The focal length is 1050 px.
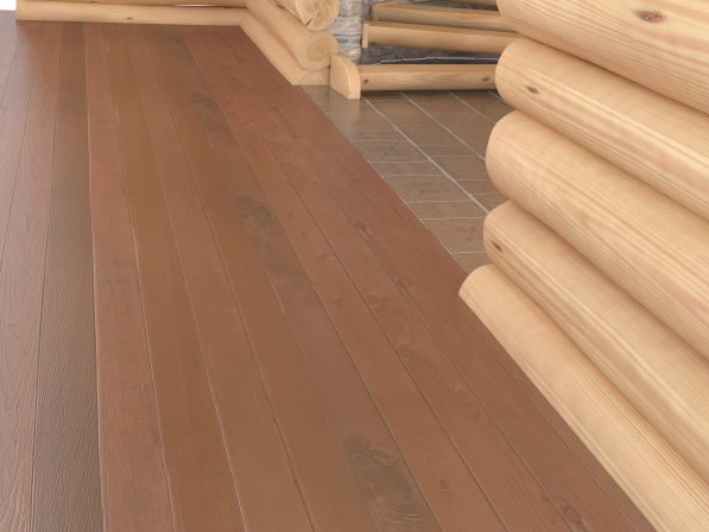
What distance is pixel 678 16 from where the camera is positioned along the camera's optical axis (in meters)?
3.03

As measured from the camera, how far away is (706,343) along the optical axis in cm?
297

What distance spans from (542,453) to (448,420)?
358 mm

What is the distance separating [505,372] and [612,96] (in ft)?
3.82

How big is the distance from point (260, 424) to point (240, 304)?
1.02m

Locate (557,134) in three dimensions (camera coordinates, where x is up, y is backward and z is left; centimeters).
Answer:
(52, -412, -80)

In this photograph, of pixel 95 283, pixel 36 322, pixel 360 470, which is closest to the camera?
pixel 360 470

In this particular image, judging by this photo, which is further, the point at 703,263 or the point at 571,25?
the point at 571,25

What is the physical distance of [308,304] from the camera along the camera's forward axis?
15.1 feet

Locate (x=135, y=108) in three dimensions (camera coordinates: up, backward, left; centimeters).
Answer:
(115, -776, 160)

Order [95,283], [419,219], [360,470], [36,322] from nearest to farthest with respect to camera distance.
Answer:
1. [360,470]
2. [36,322]
3. [95,283]
4. [419,219]

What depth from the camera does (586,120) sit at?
12.1 ft

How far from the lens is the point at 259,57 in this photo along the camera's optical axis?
32.5 feet

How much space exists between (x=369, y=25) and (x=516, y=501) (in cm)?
640

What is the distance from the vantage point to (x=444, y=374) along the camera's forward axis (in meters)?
4.05

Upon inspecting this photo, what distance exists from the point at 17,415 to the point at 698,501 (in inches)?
87.8

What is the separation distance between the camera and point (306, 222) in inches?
221

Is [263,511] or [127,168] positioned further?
[127,168]

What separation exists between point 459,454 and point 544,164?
1.21m

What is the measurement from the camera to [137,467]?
11.0 feet

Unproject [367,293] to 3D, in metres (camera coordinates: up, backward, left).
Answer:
(-0.13, -4.76, -0.06)

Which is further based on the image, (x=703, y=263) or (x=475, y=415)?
(x=475, y=415)

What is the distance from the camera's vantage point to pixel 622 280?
135 inches
